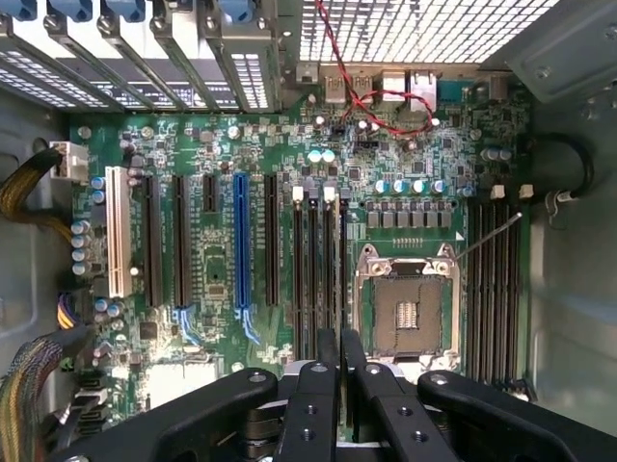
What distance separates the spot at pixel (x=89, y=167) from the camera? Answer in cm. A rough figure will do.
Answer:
The depth is 26cm.
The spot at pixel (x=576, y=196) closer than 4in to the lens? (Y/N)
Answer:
N
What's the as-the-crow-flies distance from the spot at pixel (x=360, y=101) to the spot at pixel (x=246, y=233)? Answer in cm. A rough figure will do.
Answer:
It's about 11cm.
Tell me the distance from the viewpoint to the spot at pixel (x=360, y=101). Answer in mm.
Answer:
It's roughly 230mm from the lens.
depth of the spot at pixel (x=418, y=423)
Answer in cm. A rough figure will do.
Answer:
About 8cm.
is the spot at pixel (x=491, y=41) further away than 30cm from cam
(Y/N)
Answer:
N
